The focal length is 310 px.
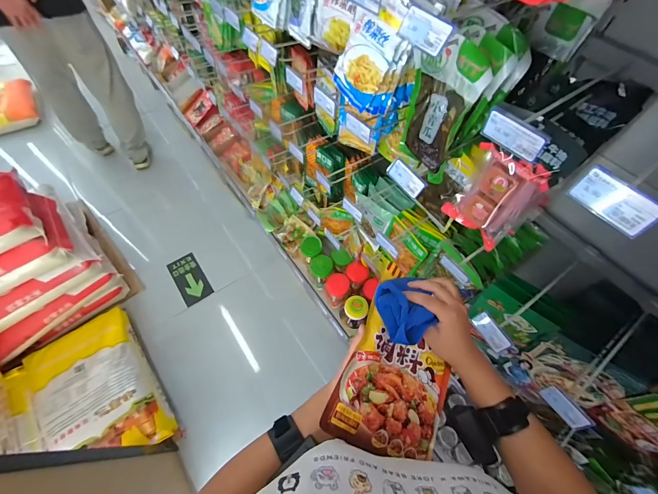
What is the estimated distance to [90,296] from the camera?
1.43 m

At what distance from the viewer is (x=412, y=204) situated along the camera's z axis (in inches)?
37.93

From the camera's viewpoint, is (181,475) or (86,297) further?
(86,297)

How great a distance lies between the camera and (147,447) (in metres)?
1.17

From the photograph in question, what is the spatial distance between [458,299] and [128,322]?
4.945 feet

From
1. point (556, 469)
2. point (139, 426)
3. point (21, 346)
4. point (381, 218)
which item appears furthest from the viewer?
point (21, 346)

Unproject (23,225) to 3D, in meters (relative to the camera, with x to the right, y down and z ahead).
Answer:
(-1.051, -0.073, 1.072)

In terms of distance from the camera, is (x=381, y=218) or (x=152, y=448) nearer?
(x=381, y=218)

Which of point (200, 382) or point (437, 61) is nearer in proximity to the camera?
point (437, 61)

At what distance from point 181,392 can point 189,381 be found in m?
0.05

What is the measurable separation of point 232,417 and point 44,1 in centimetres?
199.4

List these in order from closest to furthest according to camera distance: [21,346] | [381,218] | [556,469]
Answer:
[556,469], [381,218], [21,346]

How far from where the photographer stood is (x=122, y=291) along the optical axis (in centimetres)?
155.5

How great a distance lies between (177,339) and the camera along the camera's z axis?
150.6cm

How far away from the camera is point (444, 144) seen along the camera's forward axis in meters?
0.57

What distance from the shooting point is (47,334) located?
1.38 meters

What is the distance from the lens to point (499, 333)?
0.62 m

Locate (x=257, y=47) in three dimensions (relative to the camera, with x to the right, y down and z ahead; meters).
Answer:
(-0.195, -0.548, 0.857)

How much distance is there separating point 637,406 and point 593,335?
0.515 feet

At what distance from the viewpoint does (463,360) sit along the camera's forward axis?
0.44 m

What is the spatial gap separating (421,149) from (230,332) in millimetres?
1299

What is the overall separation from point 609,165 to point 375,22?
0.56m

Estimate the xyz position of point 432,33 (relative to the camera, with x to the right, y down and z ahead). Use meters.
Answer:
(0.139, -0.287, 0.419)
